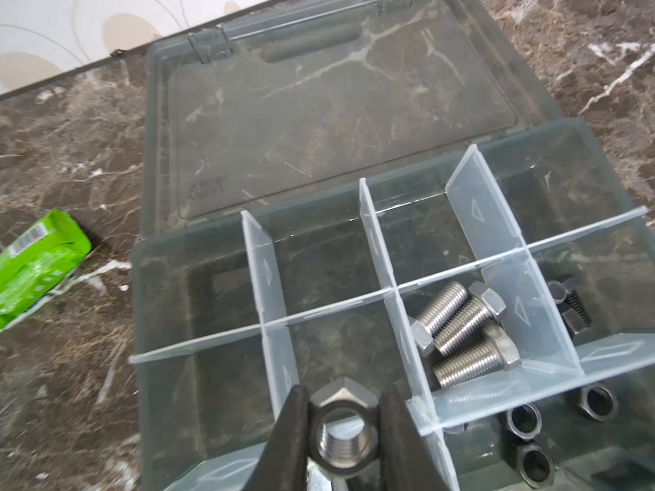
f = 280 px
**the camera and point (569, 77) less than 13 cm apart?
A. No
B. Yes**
A

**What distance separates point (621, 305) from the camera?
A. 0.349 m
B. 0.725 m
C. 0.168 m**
C

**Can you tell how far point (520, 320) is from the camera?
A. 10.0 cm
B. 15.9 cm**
B

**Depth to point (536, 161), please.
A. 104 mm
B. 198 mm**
B

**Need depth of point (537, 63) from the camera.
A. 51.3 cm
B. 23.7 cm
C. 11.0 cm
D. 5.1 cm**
B

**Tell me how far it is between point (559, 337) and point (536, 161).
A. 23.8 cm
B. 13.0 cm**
B

